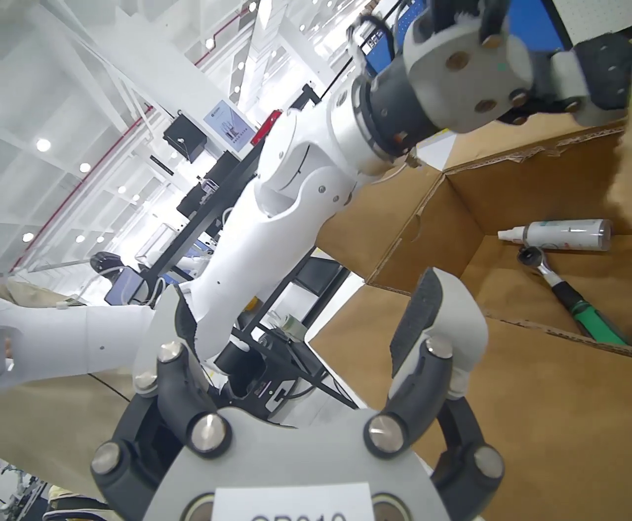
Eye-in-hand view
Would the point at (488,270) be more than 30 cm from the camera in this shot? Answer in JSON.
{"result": true}

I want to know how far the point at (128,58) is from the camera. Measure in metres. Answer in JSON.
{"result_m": 2.871}

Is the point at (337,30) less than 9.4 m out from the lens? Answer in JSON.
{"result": true}

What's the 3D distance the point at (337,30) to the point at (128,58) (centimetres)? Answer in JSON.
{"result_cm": 407.3}

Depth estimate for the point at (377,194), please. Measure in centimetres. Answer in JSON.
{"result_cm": 38.6}

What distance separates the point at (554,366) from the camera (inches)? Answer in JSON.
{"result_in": 5.3}

